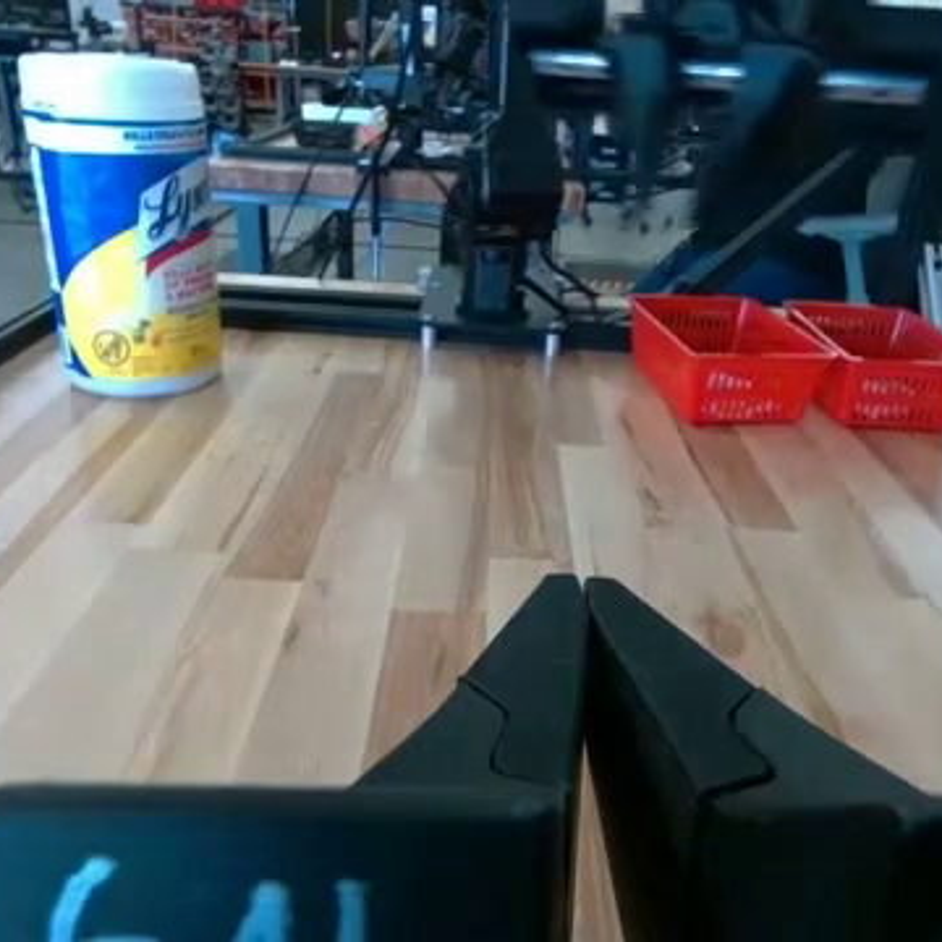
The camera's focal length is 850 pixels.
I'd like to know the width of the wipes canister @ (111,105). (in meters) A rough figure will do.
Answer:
The wipes canister @ (111,105) has a width of 0.10m.
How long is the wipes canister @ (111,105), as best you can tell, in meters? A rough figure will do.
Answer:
Taking its longest dimension, the wipes canister @ (111,105) measures about 0.21m.
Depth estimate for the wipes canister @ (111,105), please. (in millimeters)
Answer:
The depth of the wipes canister @ (111,105) is 501mm.
